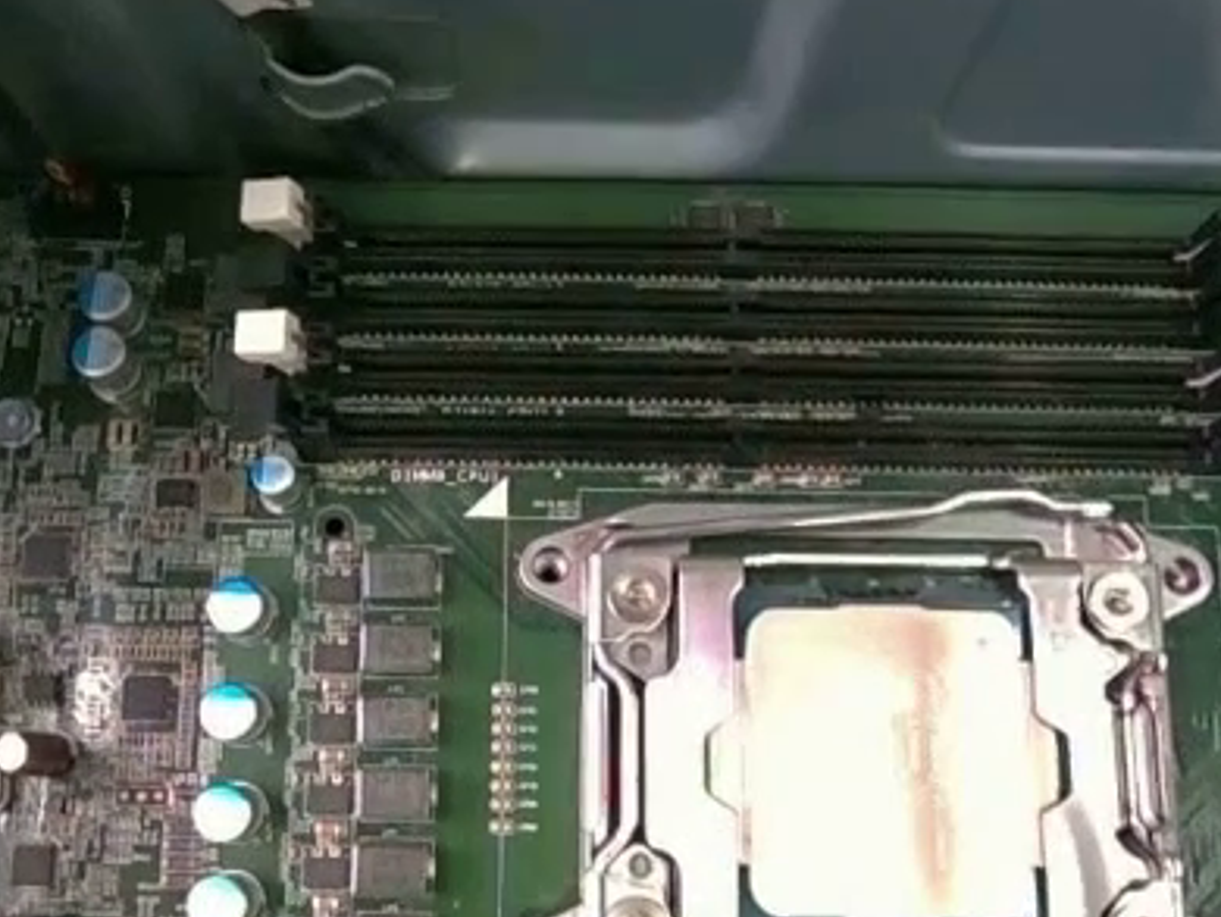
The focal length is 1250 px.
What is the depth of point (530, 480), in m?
0.19
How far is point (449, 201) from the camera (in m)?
0.20
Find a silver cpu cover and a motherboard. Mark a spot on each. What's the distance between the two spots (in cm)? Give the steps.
Silver cpu cover: at (875, 730), depth ≈ 17.2 cm
Motherboard: at (458, 558), depth ≈ 18.4 cm
Difference in the image plane ≈ 6.3 cm
Depth difference = 18.4 - 17.2 = 1.2 cm
Straight-line distance = √(difference in the image plane² + depth difference²) = √(6.3² + 1.2²) = 6.4 cm
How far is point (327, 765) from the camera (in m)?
0.18
